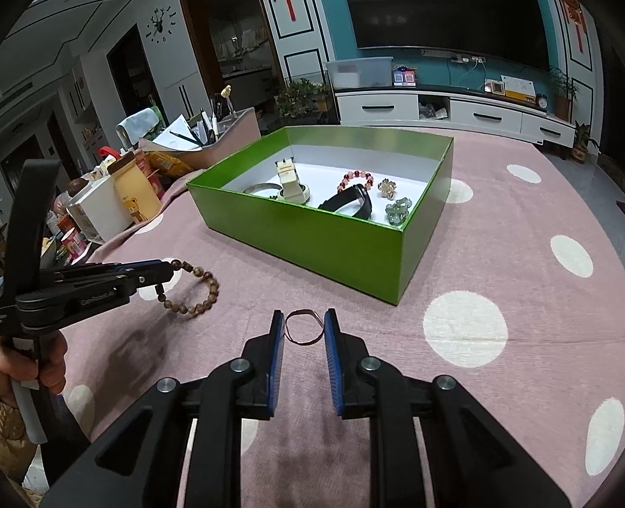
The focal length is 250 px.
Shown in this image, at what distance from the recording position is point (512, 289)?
6.49 inches

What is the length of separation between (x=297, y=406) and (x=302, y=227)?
130mm

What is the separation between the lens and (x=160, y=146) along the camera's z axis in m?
0.41

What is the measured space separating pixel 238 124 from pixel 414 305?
52.8 centimetres

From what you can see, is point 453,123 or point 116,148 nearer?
point 453,123

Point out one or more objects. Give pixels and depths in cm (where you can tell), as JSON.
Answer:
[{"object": "black band", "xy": [348, 198]}, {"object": "red bead bracelet", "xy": [355, 178]}, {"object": "beige watch", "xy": [290, 182], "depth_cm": 26.8}, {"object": "thin metal ring bangle", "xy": [304, 326]}]

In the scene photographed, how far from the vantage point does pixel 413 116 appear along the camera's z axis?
148.7 cm

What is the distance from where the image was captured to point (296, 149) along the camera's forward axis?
405 mm

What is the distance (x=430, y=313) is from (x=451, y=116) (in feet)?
5.95

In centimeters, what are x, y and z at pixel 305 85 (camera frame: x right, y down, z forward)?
(-4.6, -133.8, 165.6)

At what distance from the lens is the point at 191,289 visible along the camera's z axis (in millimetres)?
244

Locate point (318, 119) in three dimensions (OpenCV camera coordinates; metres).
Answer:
(0.049, -0.976, 1.628)

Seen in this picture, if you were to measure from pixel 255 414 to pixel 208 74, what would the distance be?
2947 mm

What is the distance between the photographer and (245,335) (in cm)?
19.2

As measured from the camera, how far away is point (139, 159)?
1.359ft

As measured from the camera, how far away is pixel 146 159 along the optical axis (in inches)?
17.17

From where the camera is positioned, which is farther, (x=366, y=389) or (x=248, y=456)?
(x=248, y=456)

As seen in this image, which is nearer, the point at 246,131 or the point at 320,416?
the point at 320,416
